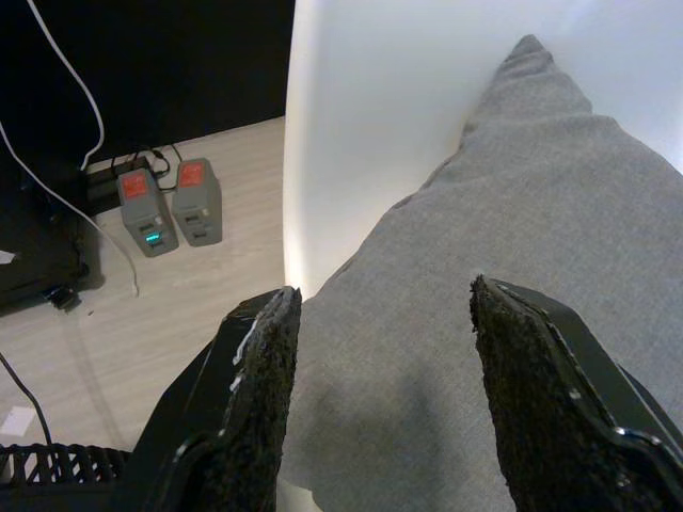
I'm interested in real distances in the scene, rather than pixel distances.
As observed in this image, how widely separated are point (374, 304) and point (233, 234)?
0.726 meters

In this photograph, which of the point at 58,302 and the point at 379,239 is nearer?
the point at 379,239

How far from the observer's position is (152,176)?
0.947 meters

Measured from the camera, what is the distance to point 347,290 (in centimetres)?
28.0

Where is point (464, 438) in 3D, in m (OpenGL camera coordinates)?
(0.060, -0.091, -0.215)

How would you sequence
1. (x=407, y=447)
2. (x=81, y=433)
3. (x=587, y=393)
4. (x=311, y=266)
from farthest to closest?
(x=81, y=433) > (x=311, y=266) > (x=407, y=447) > (x=587, y=393)

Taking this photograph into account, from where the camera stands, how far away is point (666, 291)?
0.846 feet

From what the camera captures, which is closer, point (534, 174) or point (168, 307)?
point (534, 174)

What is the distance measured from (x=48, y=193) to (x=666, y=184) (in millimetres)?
888

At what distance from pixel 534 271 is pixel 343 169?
17.9 cm

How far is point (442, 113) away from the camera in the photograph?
0.363m

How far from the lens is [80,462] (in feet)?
0.804

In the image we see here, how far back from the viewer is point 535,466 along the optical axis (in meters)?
0.075

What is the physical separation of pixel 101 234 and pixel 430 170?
0.808m

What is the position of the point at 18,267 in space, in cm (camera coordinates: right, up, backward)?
(-57.9, -1.7, -76.4)

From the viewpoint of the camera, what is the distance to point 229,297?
85.7 cm

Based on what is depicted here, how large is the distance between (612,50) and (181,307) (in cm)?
78.5

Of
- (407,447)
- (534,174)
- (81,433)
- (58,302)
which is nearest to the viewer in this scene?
(407,447)

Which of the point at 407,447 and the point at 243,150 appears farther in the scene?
the point at 243,150

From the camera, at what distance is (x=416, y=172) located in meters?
0.379

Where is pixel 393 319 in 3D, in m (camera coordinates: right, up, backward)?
(0.028, -0.035, -0.245)

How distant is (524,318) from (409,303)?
6.67 inches

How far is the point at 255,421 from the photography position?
2.80 inches
